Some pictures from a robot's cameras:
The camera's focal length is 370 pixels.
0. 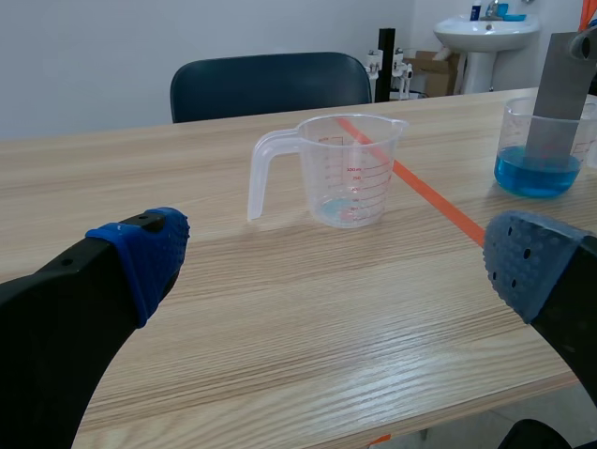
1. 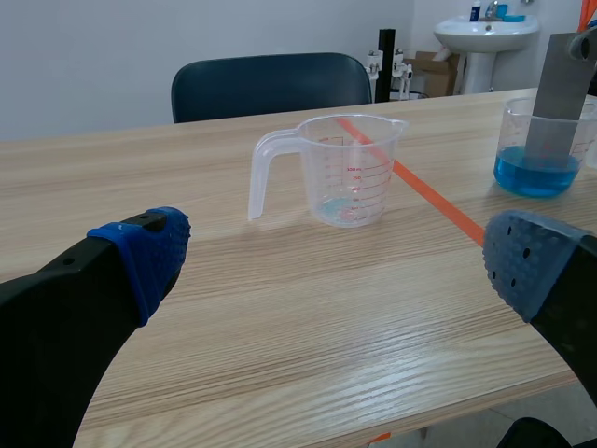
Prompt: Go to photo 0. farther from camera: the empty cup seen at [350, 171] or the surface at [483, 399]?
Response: empty cup seen at [350, 171]

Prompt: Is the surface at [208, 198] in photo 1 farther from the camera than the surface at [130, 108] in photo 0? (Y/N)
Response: N

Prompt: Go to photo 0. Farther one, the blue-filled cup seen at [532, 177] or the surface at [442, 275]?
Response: blue-filled cup seen at [532, 177]

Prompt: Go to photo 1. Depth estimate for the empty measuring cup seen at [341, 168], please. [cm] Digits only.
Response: 29.9

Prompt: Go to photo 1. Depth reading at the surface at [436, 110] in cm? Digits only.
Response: 67.3

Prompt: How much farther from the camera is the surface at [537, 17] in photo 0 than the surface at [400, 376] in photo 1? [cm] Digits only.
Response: 194.0

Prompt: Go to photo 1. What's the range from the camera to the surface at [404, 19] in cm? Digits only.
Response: 211.6

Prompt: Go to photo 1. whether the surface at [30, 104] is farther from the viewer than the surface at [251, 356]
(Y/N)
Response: Y

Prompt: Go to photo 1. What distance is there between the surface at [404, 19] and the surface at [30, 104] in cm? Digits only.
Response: 195.4

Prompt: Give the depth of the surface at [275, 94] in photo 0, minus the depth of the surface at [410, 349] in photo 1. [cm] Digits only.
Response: 55.7

